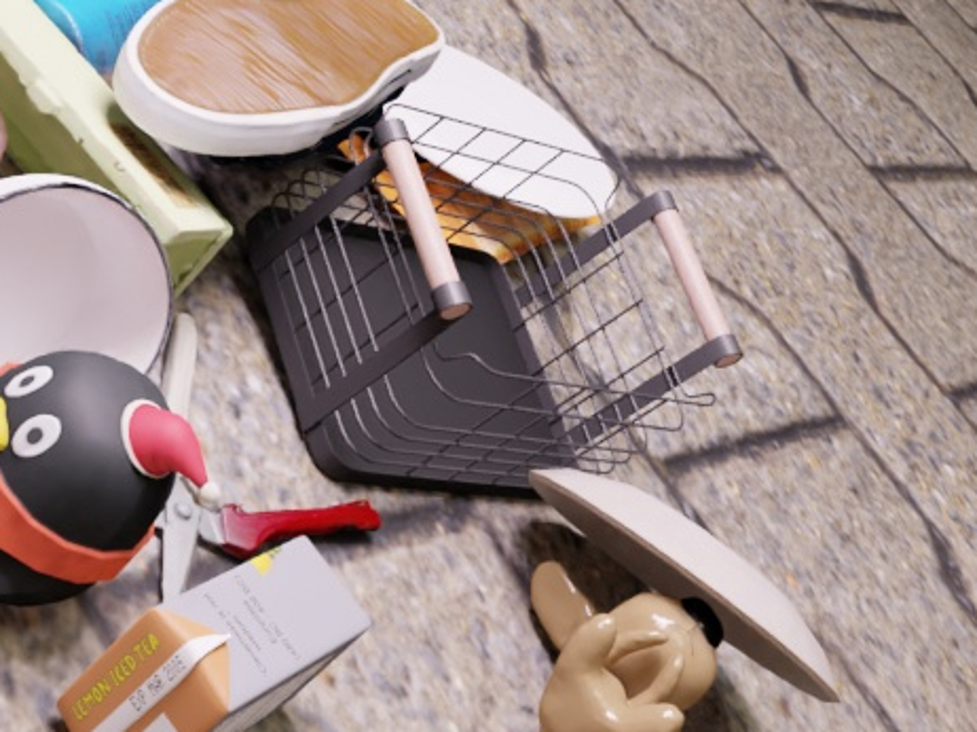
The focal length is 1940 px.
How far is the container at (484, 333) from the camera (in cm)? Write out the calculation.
Endpoints: (264, 314), (725, 314)
Real size: about 24.9 cm
Size in pixels = 725 - 264 = 461 px
Distance from the camera = focal length * real size / size in pixels = 1940 * 24.9 / 461 = 104.8 cm
